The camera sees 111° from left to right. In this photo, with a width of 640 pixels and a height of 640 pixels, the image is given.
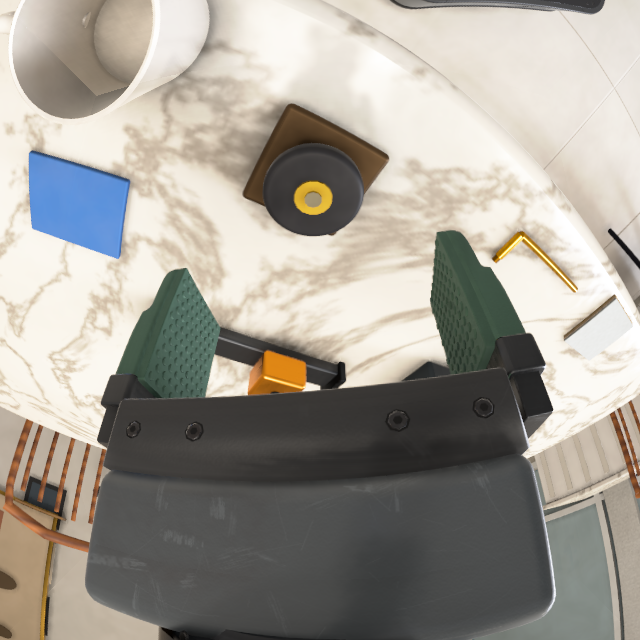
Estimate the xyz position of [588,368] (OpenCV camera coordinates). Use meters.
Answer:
(0.441, 0.080, 0.415)

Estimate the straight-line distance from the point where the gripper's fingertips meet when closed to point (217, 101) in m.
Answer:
0.140

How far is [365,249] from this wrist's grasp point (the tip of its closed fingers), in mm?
139

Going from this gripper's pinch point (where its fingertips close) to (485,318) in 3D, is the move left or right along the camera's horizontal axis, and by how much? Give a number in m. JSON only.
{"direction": "right", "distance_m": 0.047}

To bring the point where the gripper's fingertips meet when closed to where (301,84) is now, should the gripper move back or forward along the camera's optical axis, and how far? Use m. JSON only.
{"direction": "forward", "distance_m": 0.032}

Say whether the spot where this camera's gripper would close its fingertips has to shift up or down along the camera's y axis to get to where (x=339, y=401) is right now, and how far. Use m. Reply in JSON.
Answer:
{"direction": "down", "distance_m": 0.031}

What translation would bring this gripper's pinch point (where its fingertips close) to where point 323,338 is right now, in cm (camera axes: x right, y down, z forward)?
(0.6, 3.3, 21.0)

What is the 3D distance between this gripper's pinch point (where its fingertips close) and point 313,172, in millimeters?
79

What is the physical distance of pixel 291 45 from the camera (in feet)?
0.471

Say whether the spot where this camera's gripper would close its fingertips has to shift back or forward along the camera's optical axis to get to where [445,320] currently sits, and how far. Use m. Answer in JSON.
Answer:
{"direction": "back", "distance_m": 0.018}

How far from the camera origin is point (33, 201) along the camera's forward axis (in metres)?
0.194

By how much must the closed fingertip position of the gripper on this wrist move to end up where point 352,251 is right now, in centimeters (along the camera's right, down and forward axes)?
(2.8, -4.0, 12.8)

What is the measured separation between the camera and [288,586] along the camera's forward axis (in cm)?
4.2

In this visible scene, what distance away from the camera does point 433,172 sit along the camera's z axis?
0.675ft

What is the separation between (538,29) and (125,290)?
115.2 centimetres

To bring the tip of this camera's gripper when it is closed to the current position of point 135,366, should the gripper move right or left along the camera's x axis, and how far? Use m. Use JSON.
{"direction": "left", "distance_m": 0.054}

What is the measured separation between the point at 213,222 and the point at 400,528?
23.7 cm

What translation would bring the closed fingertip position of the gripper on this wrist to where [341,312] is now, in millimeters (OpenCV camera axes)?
(23, 7, 181)

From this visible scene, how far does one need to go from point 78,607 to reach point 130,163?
3.118 metres

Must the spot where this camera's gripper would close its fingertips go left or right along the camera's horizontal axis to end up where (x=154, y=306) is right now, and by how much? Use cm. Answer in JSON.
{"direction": "left", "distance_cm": 5.7}
